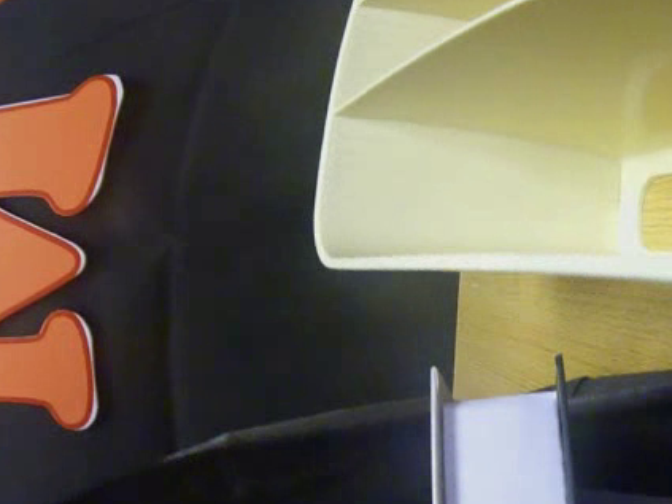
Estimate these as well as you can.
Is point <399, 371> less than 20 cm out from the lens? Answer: Nope
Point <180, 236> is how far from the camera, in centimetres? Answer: Approx. 46.6 cm
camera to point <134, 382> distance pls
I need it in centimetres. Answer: Approx. 44.5 cm
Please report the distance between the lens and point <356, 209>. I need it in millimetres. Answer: Approx. 216 mm
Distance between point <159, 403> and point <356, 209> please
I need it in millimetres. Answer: Approx. 339 mm
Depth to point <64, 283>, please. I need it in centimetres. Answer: Approx. 44.1 cm
